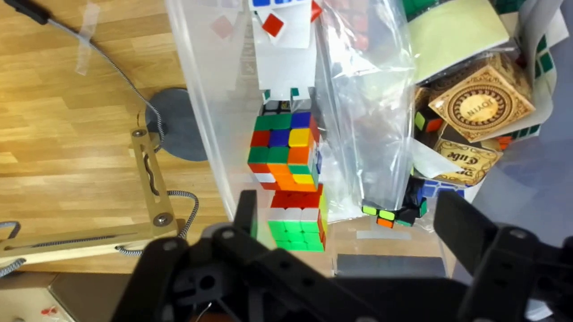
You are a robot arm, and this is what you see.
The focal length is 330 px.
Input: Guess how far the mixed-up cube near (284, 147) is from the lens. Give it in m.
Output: Close to 0.289 meters.
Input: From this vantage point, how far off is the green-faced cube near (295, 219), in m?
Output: The green-faced cube near (295, 219) sits about 0.346 meters away.
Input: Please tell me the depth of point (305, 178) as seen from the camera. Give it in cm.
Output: Estimated at 30.0 centimeters.
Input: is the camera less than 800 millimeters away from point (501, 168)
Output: Yes
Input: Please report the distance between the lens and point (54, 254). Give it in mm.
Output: Approximately 352 millimeters.
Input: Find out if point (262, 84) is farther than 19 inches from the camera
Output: No
